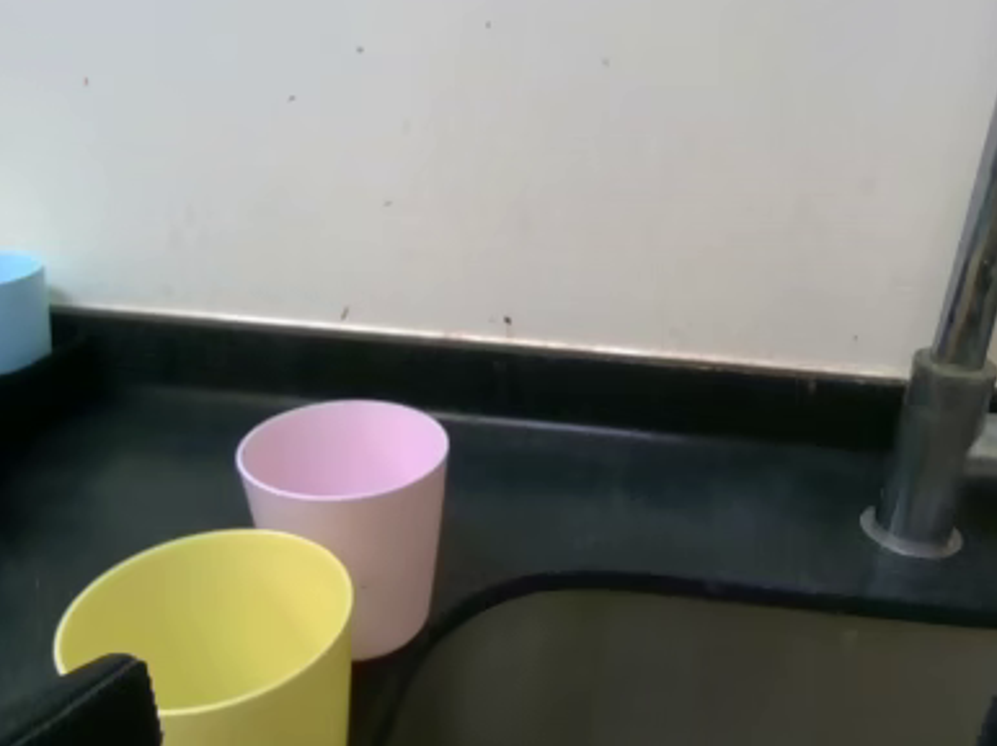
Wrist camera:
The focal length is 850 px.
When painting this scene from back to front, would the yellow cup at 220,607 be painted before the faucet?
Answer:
no
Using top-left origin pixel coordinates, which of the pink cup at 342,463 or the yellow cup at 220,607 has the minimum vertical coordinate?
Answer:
the pink cup
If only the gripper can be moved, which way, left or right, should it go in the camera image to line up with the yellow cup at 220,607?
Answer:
left
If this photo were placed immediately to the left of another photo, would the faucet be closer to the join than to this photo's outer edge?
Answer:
yes
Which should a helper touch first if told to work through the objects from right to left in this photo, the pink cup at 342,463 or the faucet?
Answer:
the faucet
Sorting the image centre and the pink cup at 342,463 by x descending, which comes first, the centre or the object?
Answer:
the centre
